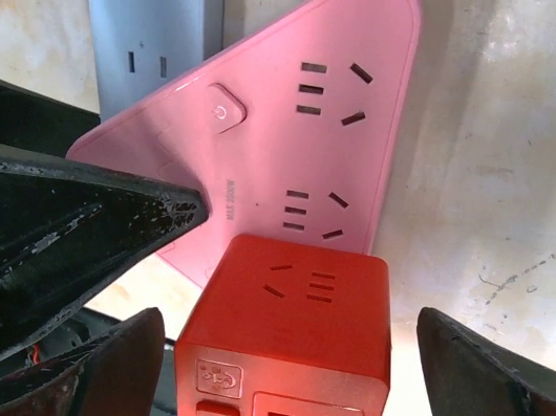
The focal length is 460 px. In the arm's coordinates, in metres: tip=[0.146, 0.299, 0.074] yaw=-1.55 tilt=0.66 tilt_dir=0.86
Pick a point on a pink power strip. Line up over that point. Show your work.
Pink power strip: at (264, 131)
Spot straight below the gripper: (291, 316)
Error right in the picture ≈ -0.019 m
Error up in the picture ≈ 0.055 m
Picture right, in the arm's axes = (cos(yaw), sin(yaw)) = (cos(-1.55), sin(-1.55)) = (0.021, -1.000)
Picture up, in the arm's axes = (-sin(yaw), cos(yaw)) = (1.000, 0.021)
Move = error right · picture right + error up · picture up = -0.019 · (0.021, -1.000) + 0.055 · (1.000, 0.021) = (0.055, 0.020) m
New position = tip + move = (0.146, 0.299) + (0.055, 0.020) = (0.201, 0.319) m
Length of the move = √(0.055² + 0.020²) = 0.059 m
Lined up to begin with (within 0.02 m)? 0.059 ≥ 0.02, so no
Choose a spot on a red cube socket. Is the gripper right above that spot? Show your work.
Red cube socket: at (282, 345)
Spot straight below the gripper: (291, 316)
Error right in the picture ≈ 0.012 m
Error up in the picture ≈ 0.009 m (measured in the arm's xy plane; from this camera angle, the point appears below the landing spot)
Picture right, in the arm's axes = (cos(yaw), sin(yaw)) = (cos(-1.55), sin(-1.55)) = (0.021, -1.000)
Picture up, in the arm's axes = (-sin(yaw), cos(yaw)) = (1.000, 0.021)
Move = error right · picture right + error up · picture up = 0.012 · (0.021, -1.000) + 0.009 · (1.000, 0.021) = (0.009, -0.012) m
New position = tip + move = (0.146, 0.299) + (0.009, -0.012) = (0.155, 0.287) m
Length of the move = √(0.009² + (-0.012)²) = 0.015 m
Lined up (within 0.02 m)? 0.015 < 0.02, so yes
